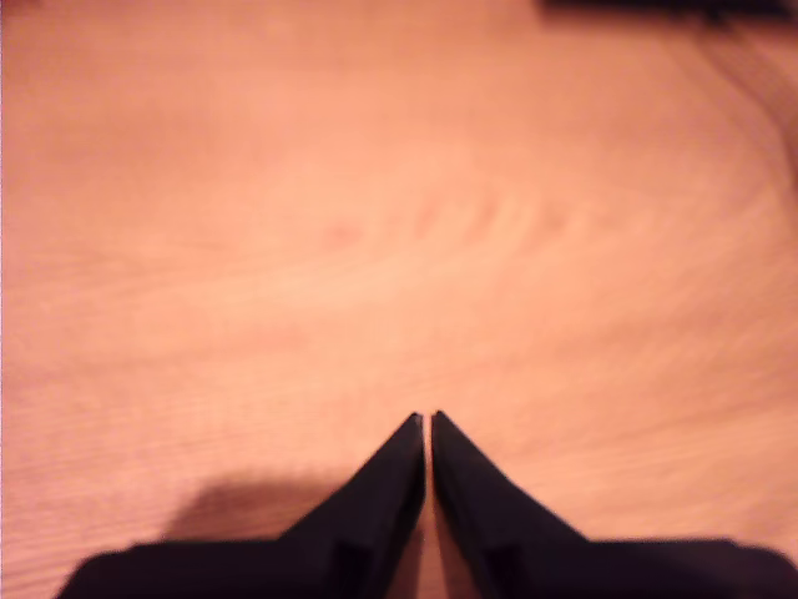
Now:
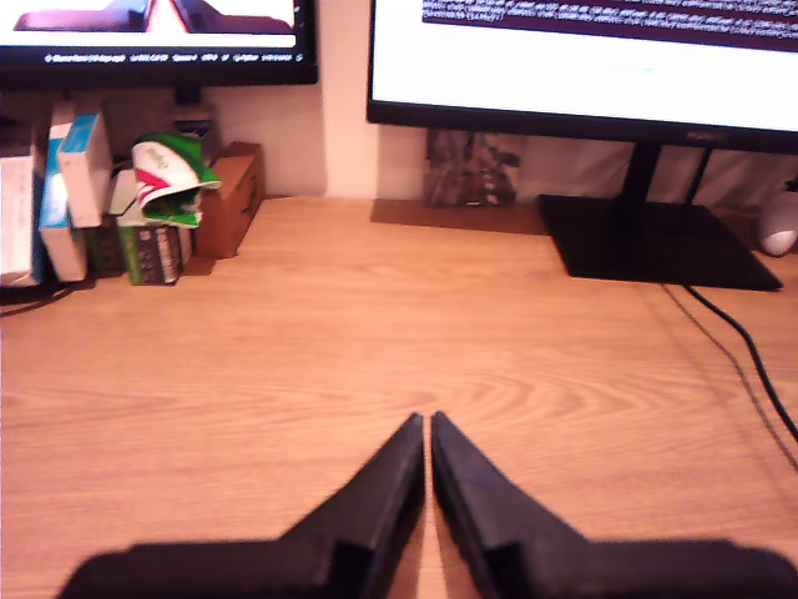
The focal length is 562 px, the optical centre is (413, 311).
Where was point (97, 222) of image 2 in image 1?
out of view
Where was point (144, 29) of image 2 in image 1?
out of view
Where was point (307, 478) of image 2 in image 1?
[175, 390]
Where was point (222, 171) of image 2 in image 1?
out of view
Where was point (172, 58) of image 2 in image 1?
out of view
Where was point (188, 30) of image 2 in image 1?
out of view
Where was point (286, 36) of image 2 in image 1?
out of view
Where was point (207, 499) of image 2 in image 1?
[19, 443]
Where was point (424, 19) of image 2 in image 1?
out of view
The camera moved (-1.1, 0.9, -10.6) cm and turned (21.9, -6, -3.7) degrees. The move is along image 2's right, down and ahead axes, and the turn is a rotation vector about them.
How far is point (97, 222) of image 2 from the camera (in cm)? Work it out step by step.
Match in image 1: out of view, so can't triangulate
Depth ≈ 37.3 cm
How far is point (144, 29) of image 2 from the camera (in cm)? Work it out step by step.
Match in image 1: out of view, so can't triangulate
Depth ≈ 41.7 cm
